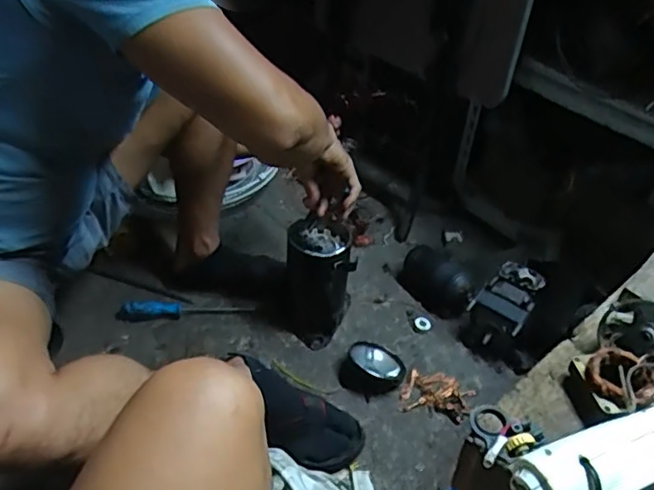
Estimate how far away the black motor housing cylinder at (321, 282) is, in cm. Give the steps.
Endpoints: (314, 215), (314, 349)
Real size ≈ 25.3 cm
Size in pixels = 349 − 215 = 134 px
Focal length ≈ 570 px
Depth = focal length × real size / size in pixels = 570 × 25.3 / 134 = 107.6 cm
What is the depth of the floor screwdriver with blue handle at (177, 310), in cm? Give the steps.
Endpoints: (117, 311), (255, 311)
Real size ≈ 26.8 cm
Size in pixels = 255 − 117 = 138 px
Depth = focal length × real size / size in pixels = 570 × 26.8 / 138 = 110.7 cm
